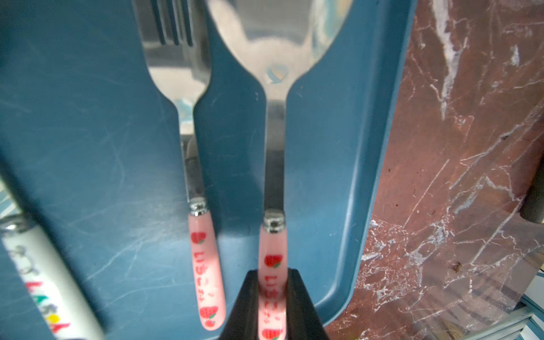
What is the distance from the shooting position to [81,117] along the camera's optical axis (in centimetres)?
7.4

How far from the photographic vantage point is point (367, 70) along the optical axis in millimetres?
100

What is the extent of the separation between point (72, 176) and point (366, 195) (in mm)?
150

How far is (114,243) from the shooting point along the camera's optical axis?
0.094m

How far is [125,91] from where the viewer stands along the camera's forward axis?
0.246 ft

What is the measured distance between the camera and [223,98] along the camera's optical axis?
85 mm

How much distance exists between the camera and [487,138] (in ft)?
0.488

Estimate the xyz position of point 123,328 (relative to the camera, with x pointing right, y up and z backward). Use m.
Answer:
(-0.090, -0.090, -0.115)

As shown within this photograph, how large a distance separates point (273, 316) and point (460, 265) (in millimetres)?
250

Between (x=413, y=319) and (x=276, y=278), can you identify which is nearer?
(x=276, y=278)

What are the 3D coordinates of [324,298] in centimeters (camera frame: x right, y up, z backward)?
(4.4, -10.1, -15.9)

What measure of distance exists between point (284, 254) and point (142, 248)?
77 mm

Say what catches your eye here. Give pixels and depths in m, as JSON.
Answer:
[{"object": "spoon", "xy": [273, 258], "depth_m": 0.074}, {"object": "fork", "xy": [203, 265], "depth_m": 0.099}]

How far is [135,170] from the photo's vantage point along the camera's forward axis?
3.37 inches

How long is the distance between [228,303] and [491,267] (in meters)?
0.311

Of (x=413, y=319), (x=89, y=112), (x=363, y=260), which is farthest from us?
(x=413, y=319)

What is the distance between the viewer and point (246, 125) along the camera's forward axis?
0.092 m

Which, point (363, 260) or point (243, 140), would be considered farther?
point (363, 260)
